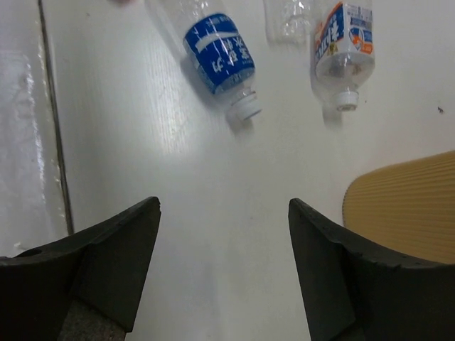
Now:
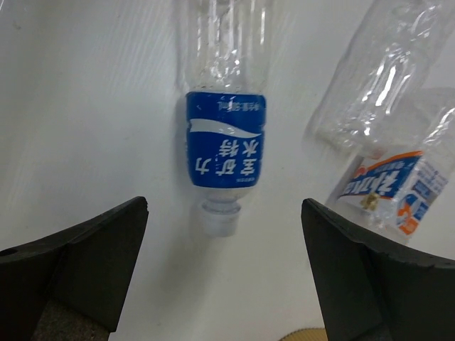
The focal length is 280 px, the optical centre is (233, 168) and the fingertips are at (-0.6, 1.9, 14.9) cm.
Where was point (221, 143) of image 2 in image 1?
[221, 44]
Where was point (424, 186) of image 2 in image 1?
[358, 19]
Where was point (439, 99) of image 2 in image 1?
out of view
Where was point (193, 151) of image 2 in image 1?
[206, 63]
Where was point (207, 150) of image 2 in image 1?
[215, 55]
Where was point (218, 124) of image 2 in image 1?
[212, 35]
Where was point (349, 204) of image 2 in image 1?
[322, 62]
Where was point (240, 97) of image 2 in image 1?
[213, 16]
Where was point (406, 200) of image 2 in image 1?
[352, 33]
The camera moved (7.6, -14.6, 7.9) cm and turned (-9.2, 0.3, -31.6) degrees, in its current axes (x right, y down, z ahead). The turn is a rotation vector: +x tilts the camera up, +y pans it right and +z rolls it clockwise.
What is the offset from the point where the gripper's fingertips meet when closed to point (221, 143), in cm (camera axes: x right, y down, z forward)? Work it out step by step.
Match in image 1: (221, 44)
Lens distortion: small
Corrected for the turn = (221, 44) rotated by (9.2, -0.3, 31.6) degrees = (304, 1)
Parallax in y = 1 − 143 = -142 px
Pixels from centre = 1 − 168 = -167 px
Depth = (focal length × move down − pixels from centre × move ahead) / parallax = (280 × (-14.6) − (-167) × 7.9) / (-142) = (-4088 − (-1319.3)) / (-142) = -2768.7 / (-142) = 19.5 cm
Right of the camera = (x − centre x) × depth / focal length = (221 − 233) × 19.5 / 280 = -0.8 cm
Down from the camera = (y − centre y) × depth / focal length = (143 − 168) × 19.5 / 280 = -1.7 cm
From the fingertips = (right, down, depth) − fingertips = (-0.8, -1.7, 19.5) − (-0.6, 1.9, 14.9) = (-0.2, -3.6, 4.6) cm
Between the fingers? no
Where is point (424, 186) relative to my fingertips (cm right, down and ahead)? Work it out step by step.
Match in image 1: (358, 19)
Lens distortion: small
Corrected for the turn = (358, 19) rotated by (9.2, -0.3, 31.6) degrees = (443, 57)
Parallax in y = 57 − 186 = -129 px
Pixels from centre = 57 − 168 = -111 px
Depth = (focal length × move down − pixels from centre × move ahead) / parallax = (280 × (-14.6) − (-111) × 7.9) / (-129) = (-4088 − (-876.9)) / (-129) = -3211.1 / (-129) = 24.9 cm
Right of the camera ≈ 17.2 cm
Down from the camera ≈ 1.6 cm
From the fingertips = (right, down, depth) − fingertips = (17.2, 1.6, 24.9) − (-0.6, 1.9, 14.9) = (17.8, -0.3, 10.0) cm
Between the fingers? no
